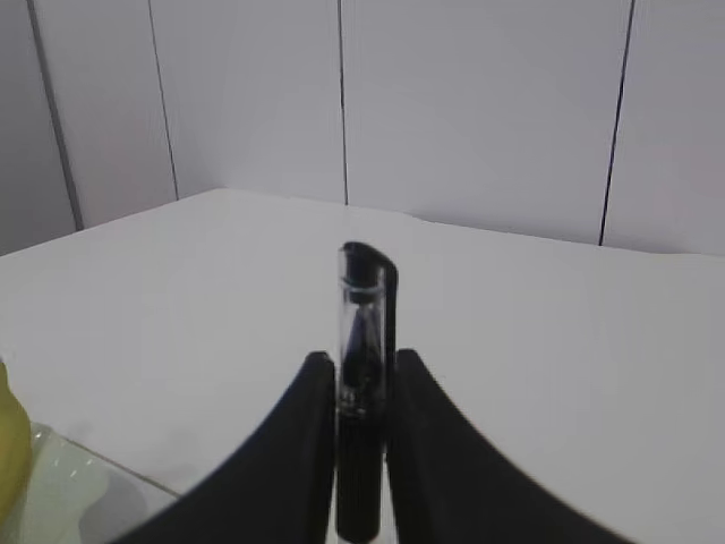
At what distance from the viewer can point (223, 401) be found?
0.432 meters

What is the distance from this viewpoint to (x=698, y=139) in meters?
0.646

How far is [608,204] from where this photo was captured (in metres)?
0.721

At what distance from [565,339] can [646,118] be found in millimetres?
325

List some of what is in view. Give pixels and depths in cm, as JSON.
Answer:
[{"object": "pen", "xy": [363, 375], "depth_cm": 10.8}]

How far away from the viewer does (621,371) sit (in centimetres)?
45.5

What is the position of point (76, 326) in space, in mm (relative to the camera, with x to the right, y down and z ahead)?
(-285, 76, 554)

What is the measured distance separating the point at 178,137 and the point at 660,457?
96.0 centimetres

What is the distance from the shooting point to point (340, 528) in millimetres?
115

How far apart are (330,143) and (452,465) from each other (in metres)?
0.852

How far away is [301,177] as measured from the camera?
37.54 inches

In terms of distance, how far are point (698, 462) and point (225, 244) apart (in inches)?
23.35

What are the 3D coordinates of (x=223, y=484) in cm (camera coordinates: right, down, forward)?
(-1.8, 3.0, 7.1)

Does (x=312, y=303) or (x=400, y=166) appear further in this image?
(x=400, y=166)

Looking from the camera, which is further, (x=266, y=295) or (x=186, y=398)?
(x=266, y=295)

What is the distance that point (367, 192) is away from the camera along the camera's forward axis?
898mm

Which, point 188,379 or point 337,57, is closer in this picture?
point 188,379

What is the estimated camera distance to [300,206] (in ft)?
3.039
